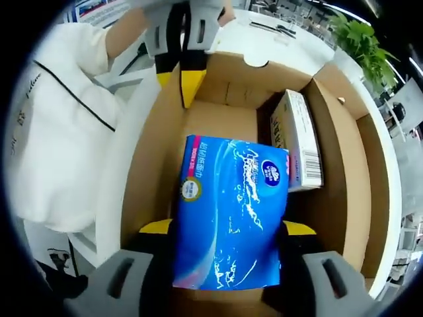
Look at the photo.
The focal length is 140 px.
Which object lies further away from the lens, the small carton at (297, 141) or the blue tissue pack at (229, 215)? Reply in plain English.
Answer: Between the small carton at (297, 141) and the blue tissue pack at (229, 215), the greater distance from the camera belongs to the small carton.
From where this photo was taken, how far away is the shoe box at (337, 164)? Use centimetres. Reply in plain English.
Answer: The depth of the shoe box at (337, 164) is 9.2 centimetres.
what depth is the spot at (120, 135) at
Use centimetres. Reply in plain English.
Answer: The range from the camera to the spot at (120, 135) is 17.1 centimetres.
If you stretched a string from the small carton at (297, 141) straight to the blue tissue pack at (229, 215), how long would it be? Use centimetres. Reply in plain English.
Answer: The small carton at (297, 141) and the blue tissue pack at (229, 215) sit about 9.1 centimetres from each other.
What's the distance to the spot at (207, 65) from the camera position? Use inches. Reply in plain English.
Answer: The depth of the spot at (207, 65) is 5.3 inches.
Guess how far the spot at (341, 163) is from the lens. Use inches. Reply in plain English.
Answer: The estimated depth of the spot at (341, 163) from the camera is 3.4 inches.
